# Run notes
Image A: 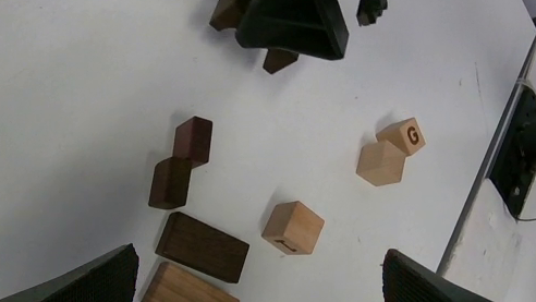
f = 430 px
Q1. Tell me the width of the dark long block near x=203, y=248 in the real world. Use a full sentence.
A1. For the dark long block near x=203, y=248, the width is 1 inch.

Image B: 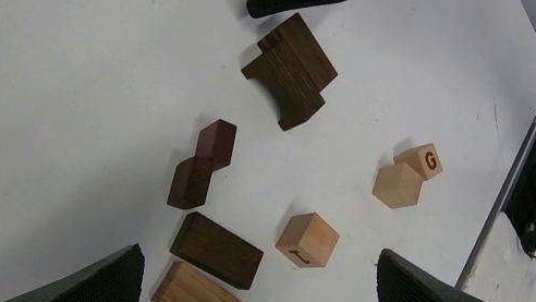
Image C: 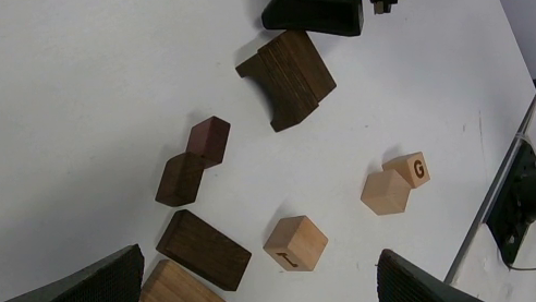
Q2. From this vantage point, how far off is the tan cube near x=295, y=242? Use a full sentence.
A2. From where the picture was taken, the tan cube near x=295, y=242 is about 12 inches away.

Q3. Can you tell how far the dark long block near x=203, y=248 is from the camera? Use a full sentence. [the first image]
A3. The estimated depth of the dark long block near x=203, y=248 from the camera is 11 inches.

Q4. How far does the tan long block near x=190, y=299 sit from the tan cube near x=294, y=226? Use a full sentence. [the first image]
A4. Taking depth into account, the tan cube near x=294, y=226 and the tan long block near x=190, y=299 are 4 inches apart.

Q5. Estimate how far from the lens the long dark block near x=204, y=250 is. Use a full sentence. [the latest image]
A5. Looking through the camera, the long dark block near x=204, y=250 is about 11 inches away.

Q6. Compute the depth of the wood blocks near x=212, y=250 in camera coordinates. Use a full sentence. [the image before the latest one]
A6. Looking through the camera, the wood blocks near x=212, y=250 is about 11 inches away.

